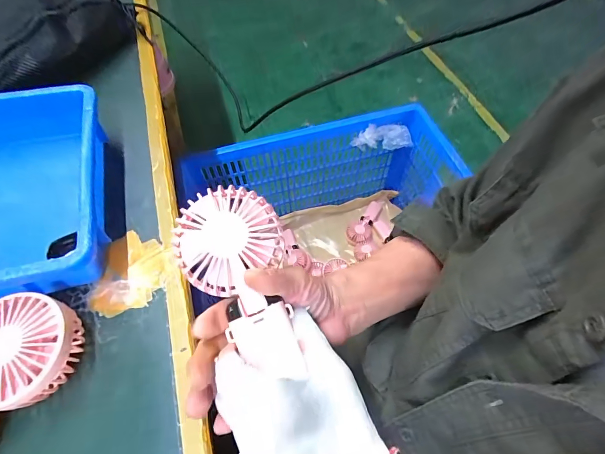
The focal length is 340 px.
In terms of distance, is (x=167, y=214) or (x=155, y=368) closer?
(x=155, y=368)

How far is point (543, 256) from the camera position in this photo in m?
0.20

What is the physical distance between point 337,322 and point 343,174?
825mm

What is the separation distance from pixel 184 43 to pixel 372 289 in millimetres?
2180

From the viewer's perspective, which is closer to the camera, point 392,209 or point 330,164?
point 330,164

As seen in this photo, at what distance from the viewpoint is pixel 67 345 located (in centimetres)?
27.4

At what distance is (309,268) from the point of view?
104.9cm

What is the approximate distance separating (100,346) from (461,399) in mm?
305

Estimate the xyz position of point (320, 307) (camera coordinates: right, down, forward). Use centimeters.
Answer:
(1.5, 6.7, 28.0)

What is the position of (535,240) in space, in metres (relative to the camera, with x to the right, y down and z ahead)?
(0.143, 0.009, 0.208)

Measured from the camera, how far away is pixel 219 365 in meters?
0.23

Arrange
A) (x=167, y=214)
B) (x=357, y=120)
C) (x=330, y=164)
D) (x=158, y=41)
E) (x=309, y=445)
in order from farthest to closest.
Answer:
(x=158, y=41)
(x=330, y=164)
(x=357, y=120)
(x=167, y=214)
(x=309, y=445)

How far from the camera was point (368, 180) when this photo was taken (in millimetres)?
1137

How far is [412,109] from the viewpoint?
903mm

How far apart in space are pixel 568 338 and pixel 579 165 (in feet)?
0.33

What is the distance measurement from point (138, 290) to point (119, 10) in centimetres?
46.4

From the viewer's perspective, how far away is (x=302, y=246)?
3.835ft

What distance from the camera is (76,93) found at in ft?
1.30

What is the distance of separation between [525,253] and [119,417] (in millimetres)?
328

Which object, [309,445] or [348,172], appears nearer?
[309,445]

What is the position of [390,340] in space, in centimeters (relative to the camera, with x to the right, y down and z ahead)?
(9.5, 12.2, 36.4)

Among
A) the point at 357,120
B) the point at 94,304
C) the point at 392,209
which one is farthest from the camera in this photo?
the point at 392,209

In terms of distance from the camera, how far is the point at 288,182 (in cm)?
103.1
